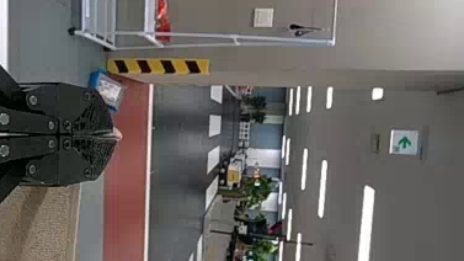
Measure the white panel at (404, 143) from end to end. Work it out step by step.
Actual size: about 23.1 cm
Opposite edges: (404, 129), (404, 154)
Apparent size = 154 - 129 = 25 px
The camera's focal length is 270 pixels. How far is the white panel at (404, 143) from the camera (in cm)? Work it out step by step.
Depth = focal length * actual size / apparent size = 270 * 23.1 / 25 = 249.5 cm
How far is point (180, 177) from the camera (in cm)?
433.6
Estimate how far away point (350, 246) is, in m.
4.18
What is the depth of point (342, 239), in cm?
453.4
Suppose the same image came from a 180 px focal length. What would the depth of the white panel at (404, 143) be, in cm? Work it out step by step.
Depth = focal length * actual size / apparent size = 180 * 23.1 / 25 = 166.3 cm
